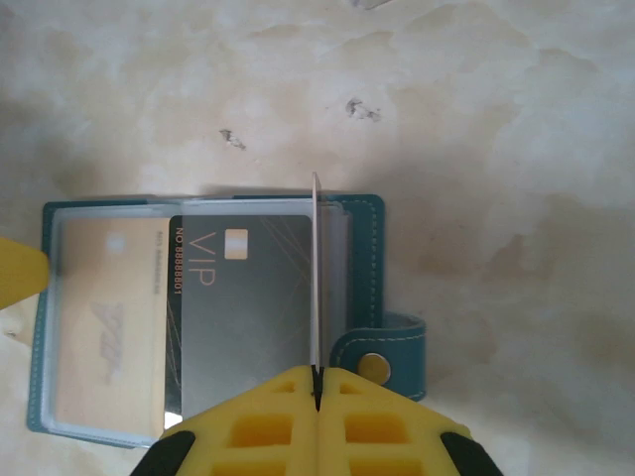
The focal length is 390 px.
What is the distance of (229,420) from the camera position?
2.67 inches

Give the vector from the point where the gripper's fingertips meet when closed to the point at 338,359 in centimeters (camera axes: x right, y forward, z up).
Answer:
(0.6, 3.1, -0.2)

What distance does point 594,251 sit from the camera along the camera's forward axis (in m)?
0.125

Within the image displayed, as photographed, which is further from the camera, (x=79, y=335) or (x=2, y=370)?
(x=2, y=370)

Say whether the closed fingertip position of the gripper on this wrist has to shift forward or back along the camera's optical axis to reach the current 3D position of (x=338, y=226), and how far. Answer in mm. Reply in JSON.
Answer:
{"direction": "forward", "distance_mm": 47}

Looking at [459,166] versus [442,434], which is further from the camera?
[459,166]

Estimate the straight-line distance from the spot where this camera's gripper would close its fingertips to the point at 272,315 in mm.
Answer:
48

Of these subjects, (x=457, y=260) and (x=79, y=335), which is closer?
(x=457, y=260)

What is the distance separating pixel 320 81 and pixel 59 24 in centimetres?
13.9

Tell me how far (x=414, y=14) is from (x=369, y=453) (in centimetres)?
14.7

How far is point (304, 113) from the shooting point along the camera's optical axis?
0.501 feet

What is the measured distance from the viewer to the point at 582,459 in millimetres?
123

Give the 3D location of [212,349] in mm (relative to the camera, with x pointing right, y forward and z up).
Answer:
(-38, 142, -39)

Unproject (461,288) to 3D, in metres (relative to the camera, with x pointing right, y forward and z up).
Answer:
(0.050, 0.135, -0.016)

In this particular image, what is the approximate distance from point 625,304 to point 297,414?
11.4cm

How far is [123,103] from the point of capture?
0.176m

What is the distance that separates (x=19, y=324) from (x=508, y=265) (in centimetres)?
21.7

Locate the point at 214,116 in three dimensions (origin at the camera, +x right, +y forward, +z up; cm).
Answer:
(-4.3, 16.3, 5.3)

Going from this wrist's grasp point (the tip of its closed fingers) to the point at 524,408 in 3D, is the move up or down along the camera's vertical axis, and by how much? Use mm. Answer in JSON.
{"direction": "down", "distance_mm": 20}

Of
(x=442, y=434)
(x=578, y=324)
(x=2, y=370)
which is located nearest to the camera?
(x=442, y=434)

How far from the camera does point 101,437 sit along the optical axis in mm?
157

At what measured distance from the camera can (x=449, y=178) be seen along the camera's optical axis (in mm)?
138

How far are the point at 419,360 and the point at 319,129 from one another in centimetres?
9.1

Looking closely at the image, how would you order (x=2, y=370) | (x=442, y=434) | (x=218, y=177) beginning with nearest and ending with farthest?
(x=442, y=434) < (x=218, y=177) < (x=2, y=370)

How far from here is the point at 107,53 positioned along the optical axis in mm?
179

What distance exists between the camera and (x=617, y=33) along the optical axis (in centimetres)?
12.6

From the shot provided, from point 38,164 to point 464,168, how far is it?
19.4cm
